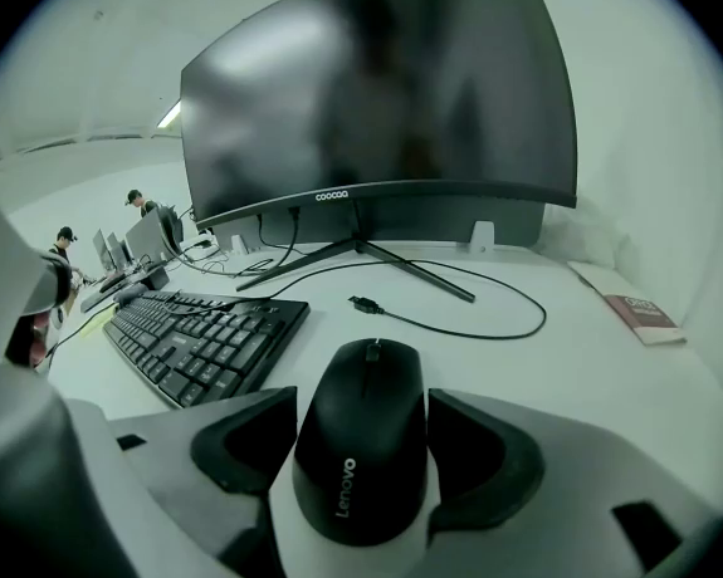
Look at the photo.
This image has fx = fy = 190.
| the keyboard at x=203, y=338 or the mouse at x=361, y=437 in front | the mouse |
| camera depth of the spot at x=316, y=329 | 6.8 inches |
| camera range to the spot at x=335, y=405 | 3.5 inches |
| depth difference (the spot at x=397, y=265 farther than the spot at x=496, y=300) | 3.2 inches |
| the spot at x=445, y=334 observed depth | 5.9 inches |
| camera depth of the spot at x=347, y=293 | 8.8 inches |
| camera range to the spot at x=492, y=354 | 4.9 inches |
